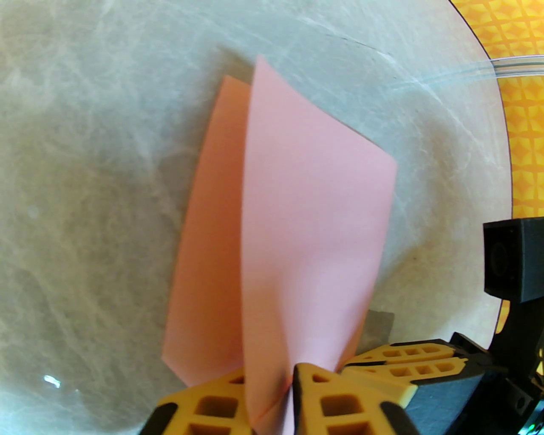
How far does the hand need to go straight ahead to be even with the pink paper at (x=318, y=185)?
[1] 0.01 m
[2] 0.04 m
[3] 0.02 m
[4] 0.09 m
2

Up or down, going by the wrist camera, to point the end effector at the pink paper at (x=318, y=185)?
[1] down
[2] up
2

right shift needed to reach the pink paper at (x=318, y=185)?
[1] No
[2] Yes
2

